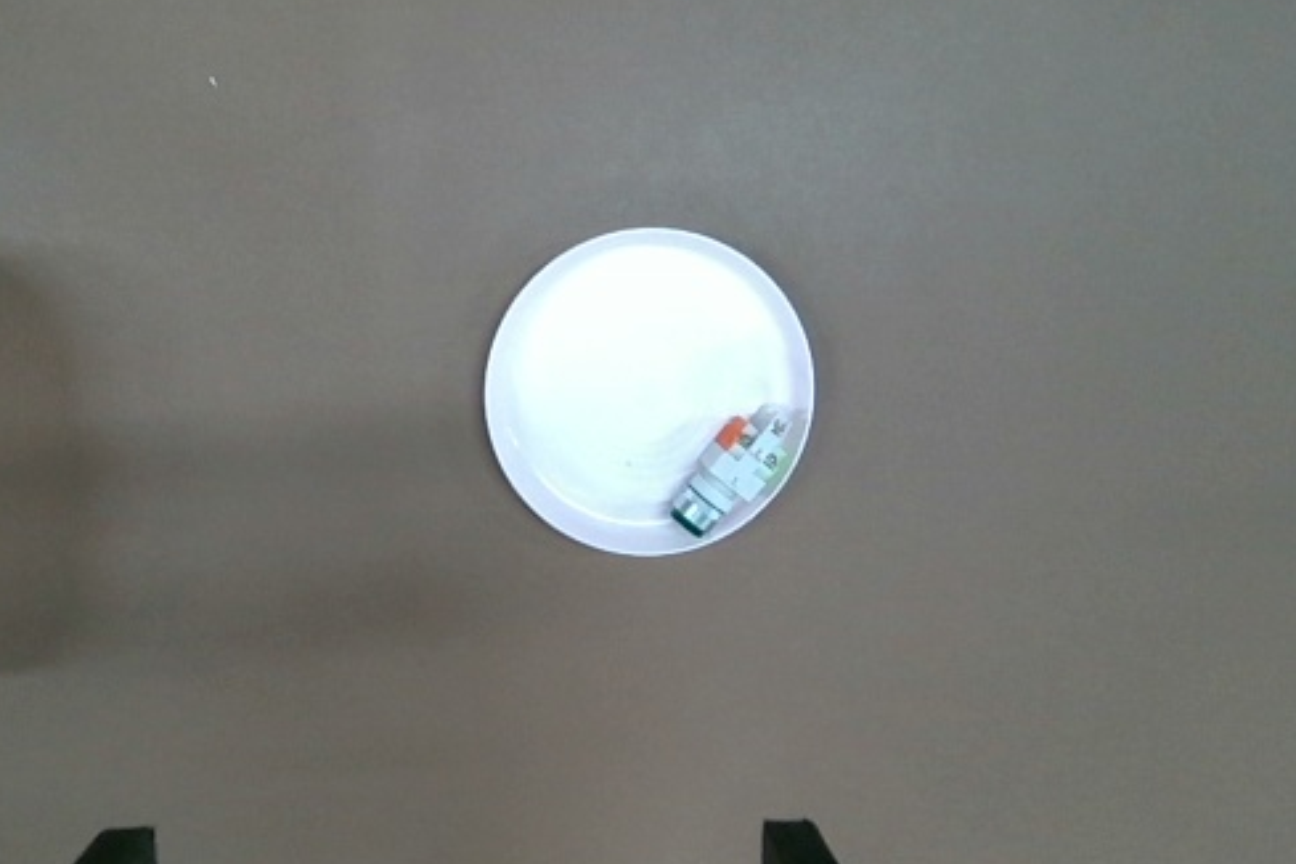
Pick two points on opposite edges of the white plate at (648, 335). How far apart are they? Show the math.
True size ≈ 18.4 cm
Edge pixels: (584, 540), (710, 239)
Size in the image = √((710 − 584)² + (540 − 239)²) = 326 px
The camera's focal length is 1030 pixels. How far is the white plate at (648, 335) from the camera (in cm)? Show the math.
Distance from the camera = focal length × true size ÷ size in the image = 1030 × 18.4 ÷ 326 = 58.1 cm
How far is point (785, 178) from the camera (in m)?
0.569
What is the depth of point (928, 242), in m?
0.573
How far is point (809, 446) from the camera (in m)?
0.596
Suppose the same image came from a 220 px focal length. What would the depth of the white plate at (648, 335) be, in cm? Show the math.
Distance from the camera = focal length × true size ÷ size in the image = 220 × 18.4 ÷ 326 = 12.4 cm
